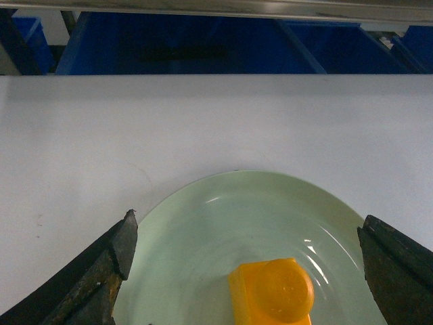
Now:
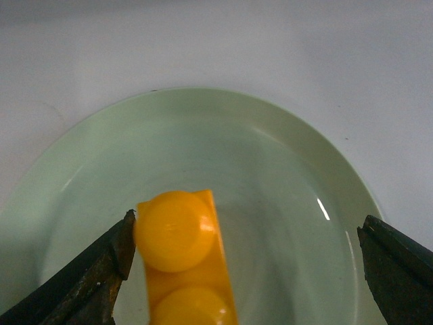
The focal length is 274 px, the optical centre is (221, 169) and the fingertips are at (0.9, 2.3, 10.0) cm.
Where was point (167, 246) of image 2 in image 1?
[285, 302]
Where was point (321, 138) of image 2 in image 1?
[355, 214]
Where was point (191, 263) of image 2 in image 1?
[299, 316]
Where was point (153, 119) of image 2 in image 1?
[228, 193]
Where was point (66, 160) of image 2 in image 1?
[158, 222]
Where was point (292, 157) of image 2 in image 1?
[336, 232]
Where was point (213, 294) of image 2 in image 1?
out of view
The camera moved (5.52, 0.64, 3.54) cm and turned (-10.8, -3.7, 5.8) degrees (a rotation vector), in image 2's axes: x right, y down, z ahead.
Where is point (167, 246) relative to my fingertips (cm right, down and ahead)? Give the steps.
Match in image 1: (285, 302)
Lens distortion: small
With the camera's turn undone = (285, 302) rotated by (10.8, 3.7, -5.8) degrees = (309, 237)
Parallax in x = 309 - 167 = 142 px
Pixels from centre = 309 - 221 = 88 px
Depth = (focal length · move right - pixels from centre · move ahead) / parallax = (274 · 5.52 - 88 · 3.54) / 142 = (1512.48 - 311.52) / 142 = 1200.96 / 142 = 8.5 cm
Right of the camera = (x - centre x) · depth / focal length = (167 - 221) · 8.5 / 274 = -1.7 cm
Down from the camera = (y - centre y) · depth / focal length = (246 - 169) · 8.5 / 274 = 2.4 cm
Offset = (right, down, depth) - fingertips = (-1.7, 2.4, 8.5) - (0.9, 2.3, 10.0) = (-2.6, 0.1, -1.5) cm
Between the fingers? maybe
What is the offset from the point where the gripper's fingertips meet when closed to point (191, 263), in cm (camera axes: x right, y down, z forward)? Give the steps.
Match in image 1: (299, 316)
Lens distortion: small
With the camera's turn undone = (299, 316) rotated by (10.8, 3.7, -5.8) degrees = (323, 249)
Parallax in x = 323 - 191 = 132 px
Pixels from centre = 323 - 221 = 102 px
Depth = (focal length · move right - pixels from centre · move ahead) / parallax = (274 · 5.52 - 102 · 3.54) / 132 = (1512.48 - 361.08) / 132 = 1151.4 / 132 = 8.7 cm
Right of the camera = (x - centre x) · depth / focal length = (191 - 221) · 8.7 / 274 = -1.0 cm
Down from the camera = (y - centre y) · depth / focal length = (263 - 169) · 8.7 / 274 = 3.0 cm
Offset = (right, down, depth) - fingertips = (-1.0, 3.0, 8.7) - (0.9, 2.3, 10.0) = (-1.9, 0.7, -1.3) cm
Between the fingers? yes
